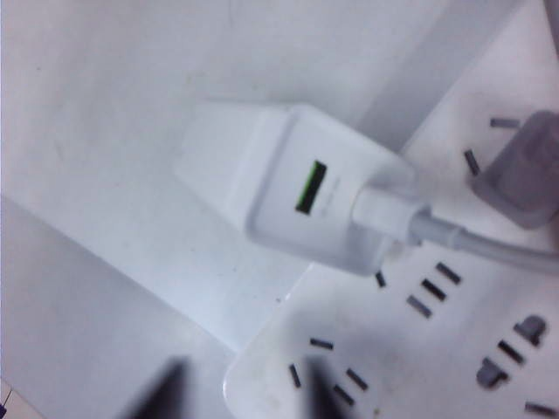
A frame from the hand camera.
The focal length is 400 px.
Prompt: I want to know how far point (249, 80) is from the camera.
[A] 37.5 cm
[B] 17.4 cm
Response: [B]

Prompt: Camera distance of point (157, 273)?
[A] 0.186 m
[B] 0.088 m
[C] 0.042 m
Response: [A]

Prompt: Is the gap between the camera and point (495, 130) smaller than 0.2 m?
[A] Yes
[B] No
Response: [A]

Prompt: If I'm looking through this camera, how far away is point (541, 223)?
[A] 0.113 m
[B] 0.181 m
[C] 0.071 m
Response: [A]

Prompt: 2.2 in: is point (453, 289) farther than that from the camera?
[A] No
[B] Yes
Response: [B]

